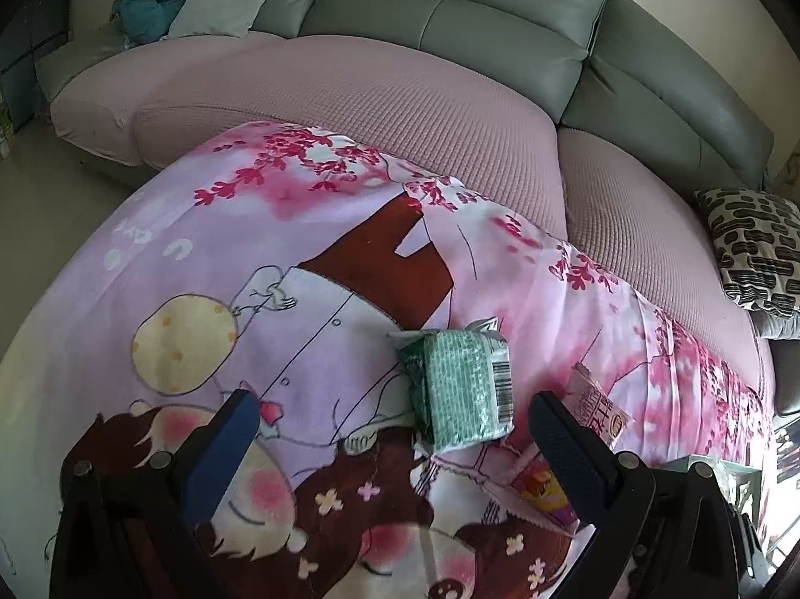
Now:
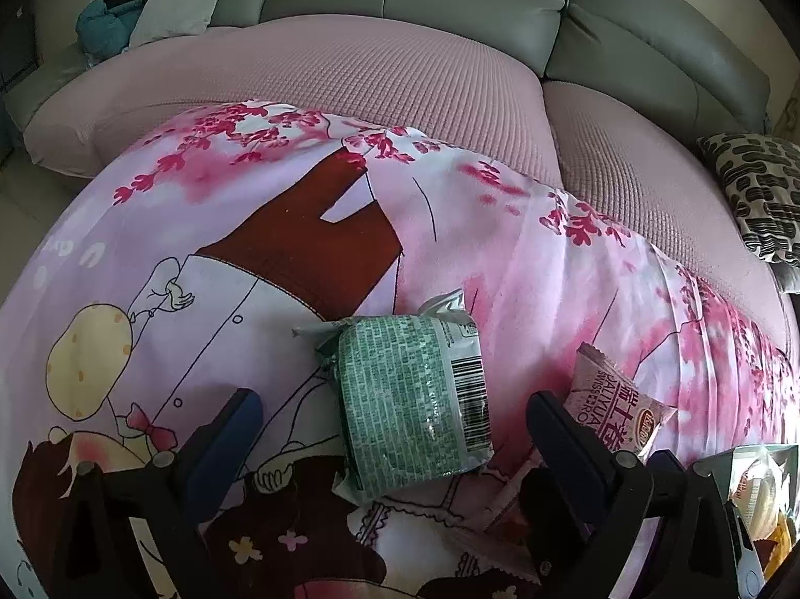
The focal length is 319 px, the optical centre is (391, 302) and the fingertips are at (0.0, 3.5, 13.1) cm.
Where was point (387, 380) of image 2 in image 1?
[454, 371]
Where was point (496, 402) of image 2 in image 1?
[514, 394]
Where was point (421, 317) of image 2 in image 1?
[473, 333]
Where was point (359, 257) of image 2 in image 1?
[424, 286]
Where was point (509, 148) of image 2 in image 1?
[527, 200]
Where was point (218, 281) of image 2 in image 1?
[318, 291]
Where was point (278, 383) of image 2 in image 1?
[368, 371]
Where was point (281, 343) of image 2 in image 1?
[370, 342]
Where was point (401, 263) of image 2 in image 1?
[453, 293]
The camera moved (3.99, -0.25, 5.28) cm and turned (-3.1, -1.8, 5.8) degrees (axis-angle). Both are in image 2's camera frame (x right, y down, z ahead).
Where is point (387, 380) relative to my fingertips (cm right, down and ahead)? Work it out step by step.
Same point in image 1: (454, 371)
Lens distortion: small
Corrected for the turn = (454, 371) rotated by (3.1, 1.8, -5.8) degrees = (470, 346)
Disparity in x = 470 − 387 = 83 px
Pixels from centre = 470 − 391 = 79 px
Depth = (focal length × move right − pixels from centre × move ahead) ÷ disparity = (319 × 3.99 − 79 × 5.28) ÷ 83 = (1272.81 − 417.12) ÷ 83 = 855.69 ÷ 83 = 10.3 cm
Right of the camera = (x − centre x) × depth ÷ focal length = (387 − 391) × 10.3 ÷ 319 = -0.1 cm
Down from the camera = (y − centre y) × depth ÷ focal length = (380 − 302) × 10.3 ÷ 319 = 2.5 cm
Offset = (right, down, depth) − fingertips = (-0.1, 2.5, 10.3) − (0.0, 3.5, 13.1) = (-0.1, -1.0, -2.8) cm
Is that point where the fingertips would close? maybe
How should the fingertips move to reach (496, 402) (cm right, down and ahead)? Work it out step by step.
Same point in image 1: (514, 394)
Lens distortion: too large to triangulate
Estimated depth ≈ 12.6 cm
Right of the camera ≈ 4.5 cm
Down from the camera ≈ 4.3 cm
Offset = (right, down, depth) − fingertips = (4.5, 4.3, 12.6) − (0.0, 3.5, 13.1) = (4.5, 0.8, -0.5) cm
Is that point where the fingertips would close? maybe
